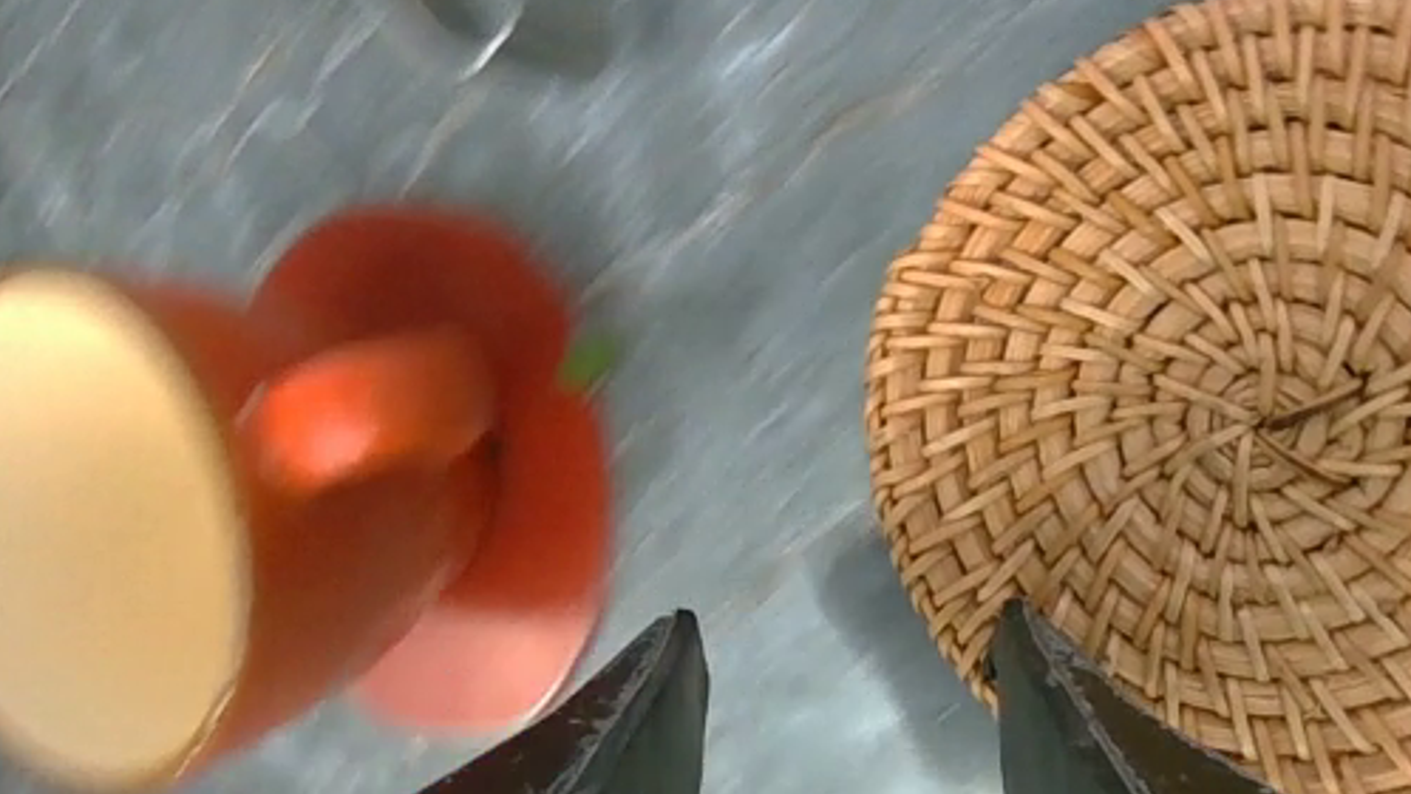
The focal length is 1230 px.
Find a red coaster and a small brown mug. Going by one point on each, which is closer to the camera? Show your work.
Red coaster: pixel (389, 270), depth ~ 19.0 cm
Small brown mug: pixel (191, 469), depth ~ 13.3 cm
Compare the depths: 13.3 < 19.0
Answer: small brown mug
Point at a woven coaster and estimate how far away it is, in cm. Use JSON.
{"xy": [1333, 412], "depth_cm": 13.3}
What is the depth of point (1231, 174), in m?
0.135
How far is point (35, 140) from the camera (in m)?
0.219
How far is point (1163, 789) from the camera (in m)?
0.092
